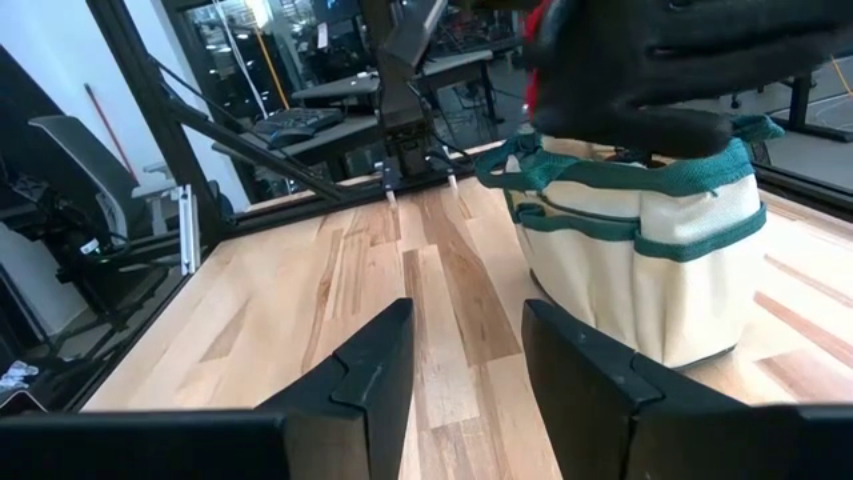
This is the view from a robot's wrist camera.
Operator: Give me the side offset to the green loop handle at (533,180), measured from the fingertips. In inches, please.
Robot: Best guess: 1.8 inches right.
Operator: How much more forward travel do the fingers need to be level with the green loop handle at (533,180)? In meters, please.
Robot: 0.140 meters ahead.
